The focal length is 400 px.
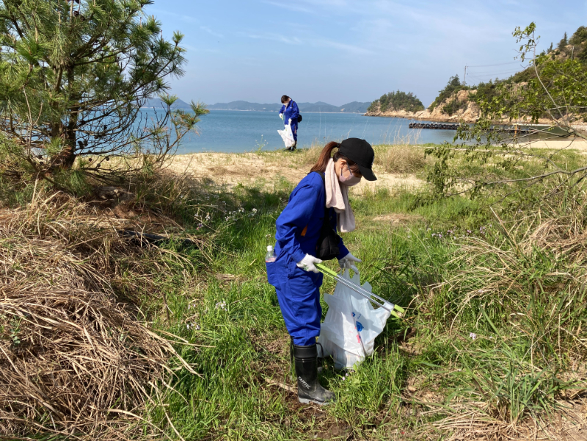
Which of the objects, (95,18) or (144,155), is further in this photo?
(144,155)

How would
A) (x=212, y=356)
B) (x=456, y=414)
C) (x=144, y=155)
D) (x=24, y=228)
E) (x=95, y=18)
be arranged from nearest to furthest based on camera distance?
(x=456, y=414)
(x=212, y=356)
(x=24, y=228)
(x=95, y=18)
(x=144, y=155)

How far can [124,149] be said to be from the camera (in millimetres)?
4496

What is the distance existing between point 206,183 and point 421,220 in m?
3.47

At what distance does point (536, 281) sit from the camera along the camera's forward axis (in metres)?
2.70

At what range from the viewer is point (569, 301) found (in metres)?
2.44

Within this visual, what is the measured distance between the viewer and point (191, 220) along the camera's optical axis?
15.8 feet

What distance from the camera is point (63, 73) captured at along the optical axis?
4.02m

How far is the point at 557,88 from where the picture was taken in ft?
12.3

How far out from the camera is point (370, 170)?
7.49 ft

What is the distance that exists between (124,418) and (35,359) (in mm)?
592

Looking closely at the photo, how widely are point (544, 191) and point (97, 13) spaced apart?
15.1ft

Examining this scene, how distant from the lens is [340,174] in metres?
2.36

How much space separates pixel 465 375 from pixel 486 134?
2699mm

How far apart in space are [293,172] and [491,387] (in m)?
6.94

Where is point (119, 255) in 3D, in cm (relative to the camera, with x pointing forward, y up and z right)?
(352, -31, -155)

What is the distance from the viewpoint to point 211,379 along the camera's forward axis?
96.3 inches

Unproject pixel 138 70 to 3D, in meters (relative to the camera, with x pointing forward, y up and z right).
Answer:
(4.41, 1.67, -1.73)

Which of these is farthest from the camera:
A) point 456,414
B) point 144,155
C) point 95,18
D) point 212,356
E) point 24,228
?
point 144,155

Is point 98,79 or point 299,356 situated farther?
point 98,79

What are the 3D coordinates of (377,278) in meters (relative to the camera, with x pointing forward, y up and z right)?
(3.63, -0.54, 0.77)

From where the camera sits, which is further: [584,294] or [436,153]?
[436,153]

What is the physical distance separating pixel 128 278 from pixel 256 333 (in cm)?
120
